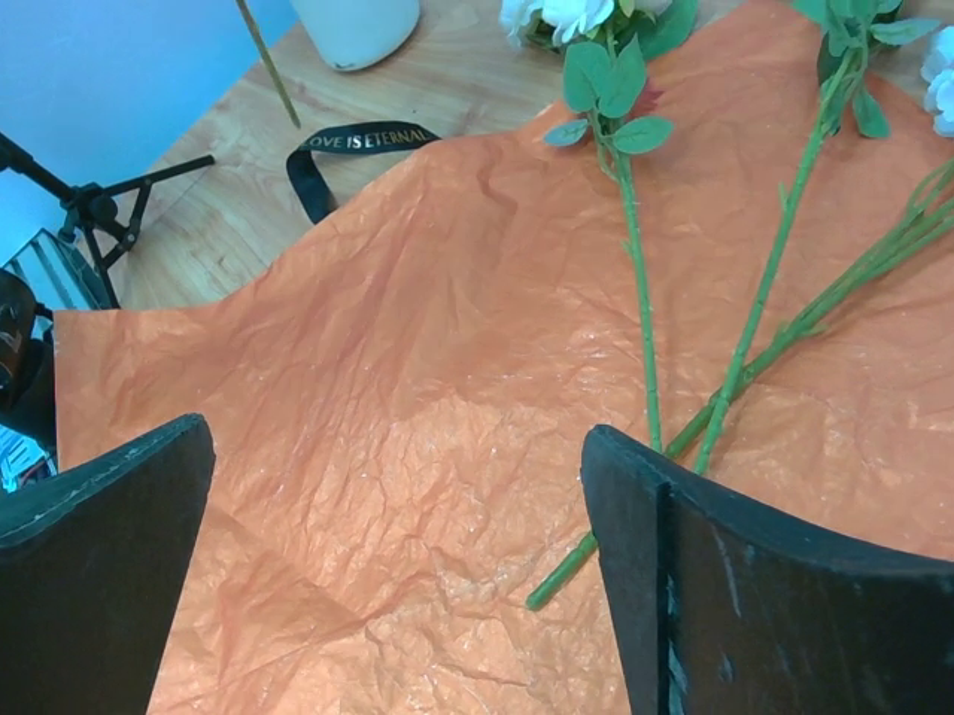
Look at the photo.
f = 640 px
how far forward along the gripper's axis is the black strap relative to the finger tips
Something like 0.359 meters.

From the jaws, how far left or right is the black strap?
Estimate: 0.029 meters to the left.

